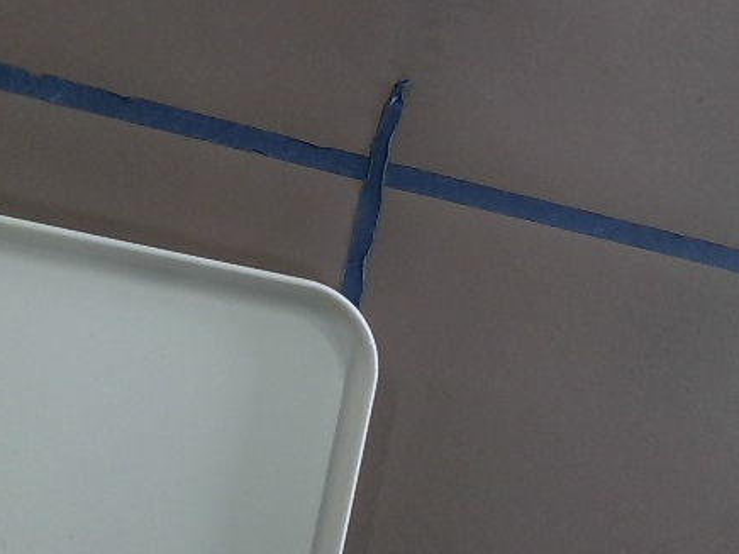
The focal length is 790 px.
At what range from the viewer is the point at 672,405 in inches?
13.49

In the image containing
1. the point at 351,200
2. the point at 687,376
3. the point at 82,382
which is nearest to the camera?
the point at 82,382

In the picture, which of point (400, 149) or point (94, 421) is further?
point (400, 149)

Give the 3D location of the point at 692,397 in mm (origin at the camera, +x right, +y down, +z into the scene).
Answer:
(142, 53, 344)

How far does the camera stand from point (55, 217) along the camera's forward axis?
0.299 m

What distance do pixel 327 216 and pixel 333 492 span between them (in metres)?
0.110

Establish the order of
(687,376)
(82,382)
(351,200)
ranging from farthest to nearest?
(687,376) > (351,200) > (82,382)

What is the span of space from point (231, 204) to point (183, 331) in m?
0.053

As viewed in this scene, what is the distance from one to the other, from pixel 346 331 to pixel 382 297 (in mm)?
22

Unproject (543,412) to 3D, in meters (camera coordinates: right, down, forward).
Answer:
(0.074, 0.058, 0.332)

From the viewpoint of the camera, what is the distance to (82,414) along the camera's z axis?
0.297 m

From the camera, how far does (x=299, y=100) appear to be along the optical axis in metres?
0.318

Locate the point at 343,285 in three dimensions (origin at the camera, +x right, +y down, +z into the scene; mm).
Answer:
(-11, 3, 318)

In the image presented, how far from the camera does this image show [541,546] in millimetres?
330

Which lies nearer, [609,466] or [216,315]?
[216,315]

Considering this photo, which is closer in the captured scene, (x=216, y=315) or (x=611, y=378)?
(x=216, y=315)

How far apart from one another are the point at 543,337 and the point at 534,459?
52mm

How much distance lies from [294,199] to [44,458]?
137mm

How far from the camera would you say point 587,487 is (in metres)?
0.334

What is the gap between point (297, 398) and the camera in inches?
12.24

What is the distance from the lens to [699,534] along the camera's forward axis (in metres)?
0.343

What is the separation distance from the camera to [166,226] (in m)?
0.306

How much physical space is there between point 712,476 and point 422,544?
13.4 cm
